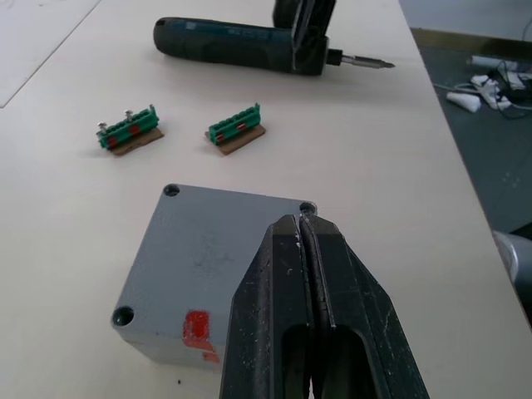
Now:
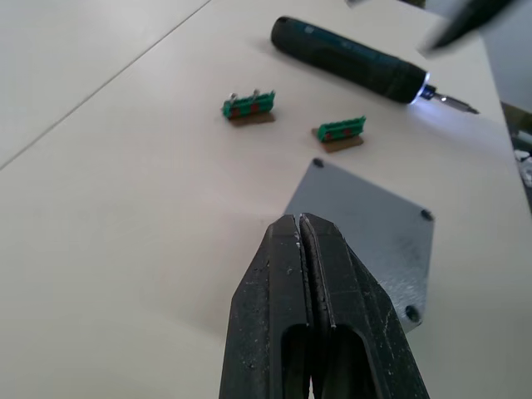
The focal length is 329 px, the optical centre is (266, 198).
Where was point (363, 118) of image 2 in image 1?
[257, 106]
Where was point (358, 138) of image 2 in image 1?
[260, 128]
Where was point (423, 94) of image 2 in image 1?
[329, 61]
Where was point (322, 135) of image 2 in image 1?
[214, 137]
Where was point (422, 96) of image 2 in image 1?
[329, 63]
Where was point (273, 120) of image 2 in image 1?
[161, 135]
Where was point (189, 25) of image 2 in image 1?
[63, 53]
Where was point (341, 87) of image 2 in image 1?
[239, 77]
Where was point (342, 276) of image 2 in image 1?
on the gripper
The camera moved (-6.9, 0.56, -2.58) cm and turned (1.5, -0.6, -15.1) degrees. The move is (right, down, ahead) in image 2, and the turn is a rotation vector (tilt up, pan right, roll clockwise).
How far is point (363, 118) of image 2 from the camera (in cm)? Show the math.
Match in image 1: (257, 106)
Lens distortion: small
Corrected for the turn = (257, 106) rotated by (-1.5, 0.6, 15.1) degrees = (283, 116)
Shift in x = 283 − 363 = -80 px
Pixels from centre = 283 − 266 = 17 px
Depth = (focal length × move right − pixels from centre × move ahead) ÷ shift = (329 × (-6.9) − 17 × (-2.58)) ÷ (-80) = (-2270.1 − (-43.86)) ÷ (-80) = -2226.24 ÷ (-80) = 27.8 cm
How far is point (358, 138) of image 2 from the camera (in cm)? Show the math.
Match in image 1: (260, 128)
Lens distortion: small
Corrected for the turn = (260, 128) rotated by (-1.5, 0.6, 15.1) degrees = (281, 138)
Shift in x = 281 − 358 = -77 px
Pixels from centre = 281 − 266 = 15 px
Depth = (focal length × move right − pixels from centre × move ahead) ÷ shift = (329 × (-6.9) − 15 × (-2.58)) ÷ (-77) = (-2270.1 − (-38.7)) ÷ (-77) = -2231.4 ÷ (-77) = 29.0 cm
